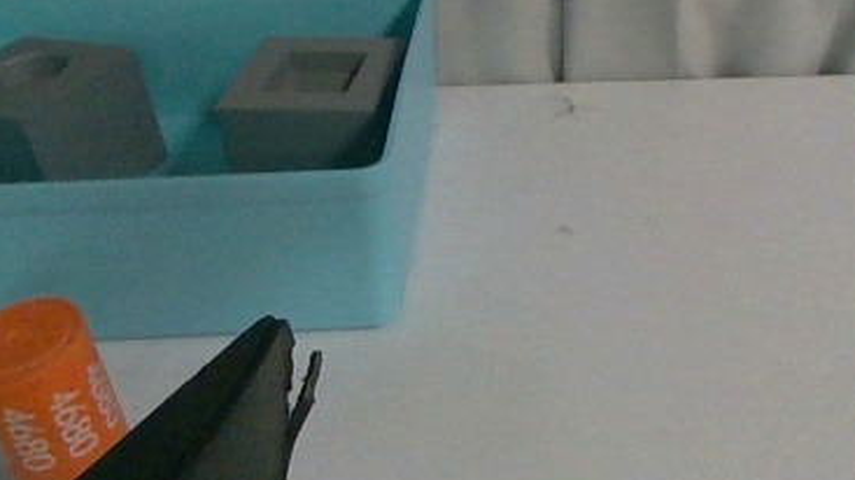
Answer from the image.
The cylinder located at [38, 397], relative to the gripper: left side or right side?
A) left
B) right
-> A) left
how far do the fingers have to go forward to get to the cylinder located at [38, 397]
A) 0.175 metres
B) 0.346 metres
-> A) 0.175 metres
